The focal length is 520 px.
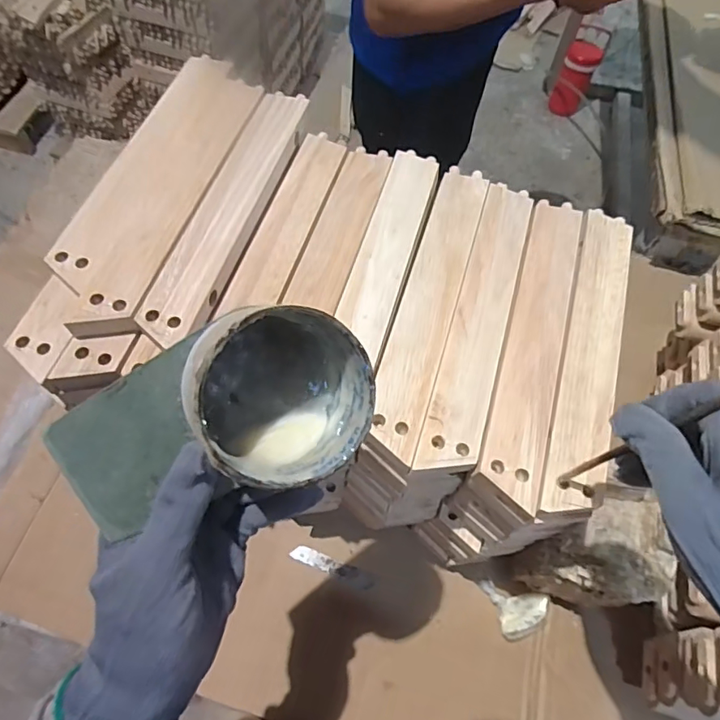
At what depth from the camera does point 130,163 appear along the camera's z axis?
453mm

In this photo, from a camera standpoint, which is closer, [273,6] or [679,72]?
[679,72]

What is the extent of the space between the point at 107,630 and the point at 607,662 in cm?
54.0

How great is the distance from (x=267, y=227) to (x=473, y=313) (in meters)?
0.193

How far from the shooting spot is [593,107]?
2.229 m

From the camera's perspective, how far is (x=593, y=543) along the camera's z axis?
499 millimetres

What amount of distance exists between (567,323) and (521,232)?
10.1 centimetres

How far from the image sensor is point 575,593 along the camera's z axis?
523mm

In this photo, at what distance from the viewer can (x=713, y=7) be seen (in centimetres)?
102.2

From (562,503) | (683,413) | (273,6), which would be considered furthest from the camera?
(273,6)

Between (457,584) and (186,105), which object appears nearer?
(186,105)

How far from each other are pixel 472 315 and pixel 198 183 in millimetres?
259

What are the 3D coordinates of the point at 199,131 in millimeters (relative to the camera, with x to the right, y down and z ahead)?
(-148, -211, 479)

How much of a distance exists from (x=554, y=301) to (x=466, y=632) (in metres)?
0.369

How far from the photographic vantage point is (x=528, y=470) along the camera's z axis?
365mm

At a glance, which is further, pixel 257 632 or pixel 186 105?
pixel 257 632

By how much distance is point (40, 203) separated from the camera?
83.4 cm

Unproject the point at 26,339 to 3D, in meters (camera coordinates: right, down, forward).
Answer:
(-0.256, -0.016, 0.397)

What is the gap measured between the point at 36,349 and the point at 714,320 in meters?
0.661

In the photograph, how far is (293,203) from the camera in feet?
1.536

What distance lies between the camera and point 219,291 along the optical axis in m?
0.413

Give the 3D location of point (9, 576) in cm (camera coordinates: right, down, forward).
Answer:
(-39.0, 24.1, 57.5)

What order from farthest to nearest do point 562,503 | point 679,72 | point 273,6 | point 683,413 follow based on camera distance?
point 273,6
point 679,72
point 562,503
point 683,413
